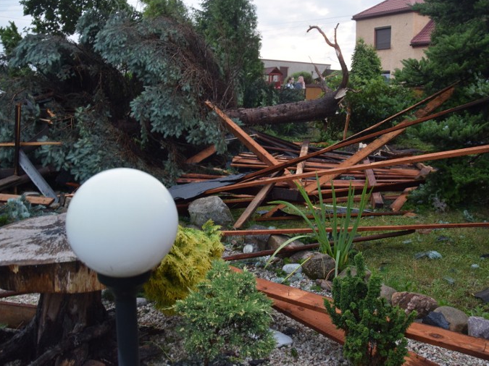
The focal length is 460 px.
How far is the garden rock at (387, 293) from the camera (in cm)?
343.1
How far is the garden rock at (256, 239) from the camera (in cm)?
471.5
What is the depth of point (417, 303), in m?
3.135
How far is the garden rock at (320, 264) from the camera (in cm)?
390.8
